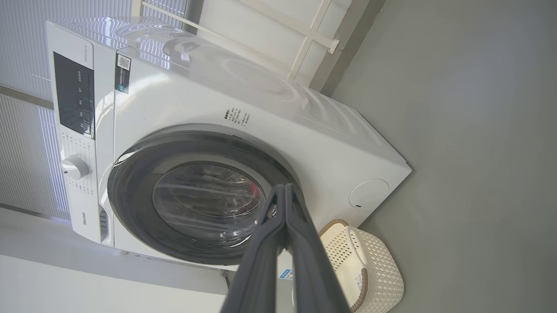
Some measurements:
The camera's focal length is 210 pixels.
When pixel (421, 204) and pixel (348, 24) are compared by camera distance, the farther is pixel (348, 24).
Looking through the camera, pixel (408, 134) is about 23.2 inches away.
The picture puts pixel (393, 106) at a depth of 26.6 inches.
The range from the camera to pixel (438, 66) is 22.0 inches.
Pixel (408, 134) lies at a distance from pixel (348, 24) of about 27.9 inches.
